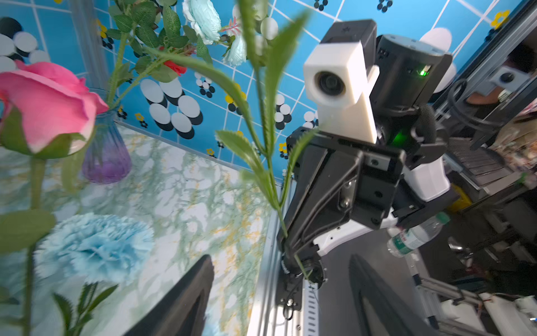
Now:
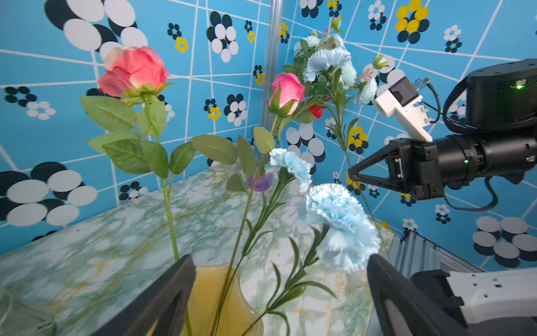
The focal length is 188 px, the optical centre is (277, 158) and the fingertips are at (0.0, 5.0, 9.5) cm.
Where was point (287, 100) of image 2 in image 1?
[51, 136]
